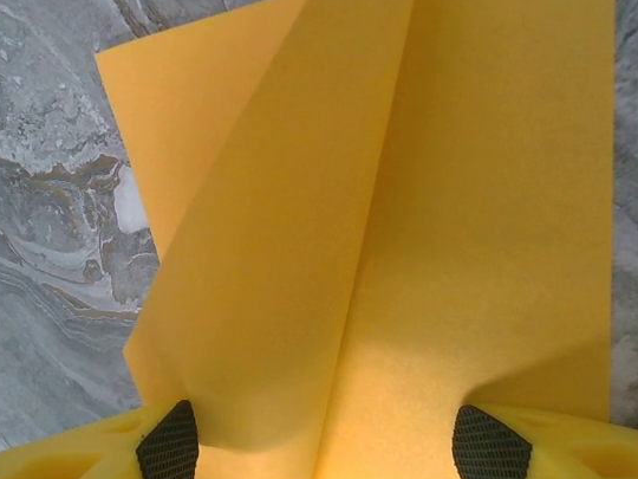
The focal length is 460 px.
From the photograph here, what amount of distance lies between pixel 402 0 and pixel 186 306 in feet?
0.22

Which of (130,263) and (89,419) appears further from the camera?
(89,419)

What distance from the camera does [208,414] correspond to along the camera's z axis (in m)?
0.10

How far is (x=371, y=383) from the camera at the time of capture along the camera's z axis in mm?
97

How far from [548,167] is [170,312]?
0.07 meters

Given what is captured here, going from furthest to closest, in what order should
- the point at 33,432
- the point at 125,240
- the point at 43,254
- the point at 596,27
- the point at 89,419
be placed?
the point at 33,432
the point at 89,419
the point at 43,254
the point at 125,240
the point at 596,27

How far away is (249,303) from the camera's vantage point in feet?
0.30

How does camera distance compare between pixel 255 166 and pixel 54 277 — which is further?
pixel 54 277

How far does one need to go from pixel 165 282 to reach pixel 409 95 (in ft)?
0.20

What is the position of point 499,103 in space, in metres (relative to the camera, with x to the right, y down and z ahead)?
(0.027, -0.020, 0.068)

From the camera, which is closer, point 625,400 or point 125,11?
point 625,400

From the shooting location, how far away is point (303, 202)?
85 millimetres

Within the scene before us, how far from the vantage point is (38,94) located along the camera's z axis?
11.8cm

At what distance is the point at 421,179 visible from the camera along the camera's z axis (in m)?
0.08

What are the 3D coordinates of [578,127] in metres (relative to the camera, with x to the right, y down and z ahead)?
(0.037, -0.016, 0.064)

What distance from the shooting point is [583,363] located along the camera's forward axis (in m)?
0.07

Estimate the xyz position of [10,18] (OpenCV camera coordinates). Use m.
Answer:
(-0.075, -0.054, 0.113)

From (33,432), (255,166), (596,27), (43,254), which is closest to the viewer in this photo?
(596,27)

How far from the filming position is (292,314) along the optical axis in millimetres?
92

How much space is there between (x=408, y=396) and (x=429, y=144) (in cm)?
5.1

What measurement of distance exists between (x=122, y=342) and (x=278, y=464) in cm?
6.3

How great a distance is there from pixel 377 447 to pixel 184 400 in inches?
1.72

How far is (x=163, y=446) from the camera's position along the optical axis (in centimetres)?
7.9
